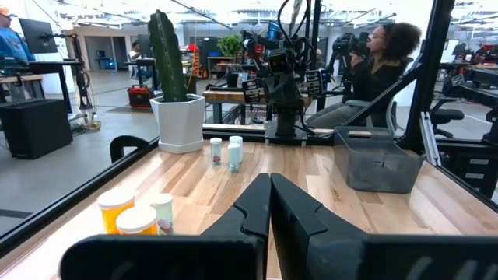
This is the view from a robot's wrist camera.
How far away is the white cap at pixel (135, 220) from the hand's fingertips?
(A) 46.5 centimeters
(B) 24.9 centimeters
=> B
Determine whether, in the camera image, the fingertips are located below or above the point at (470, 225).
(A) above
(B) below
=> A
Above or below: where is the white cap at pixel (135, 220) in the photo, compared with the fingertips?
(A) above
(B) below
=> B
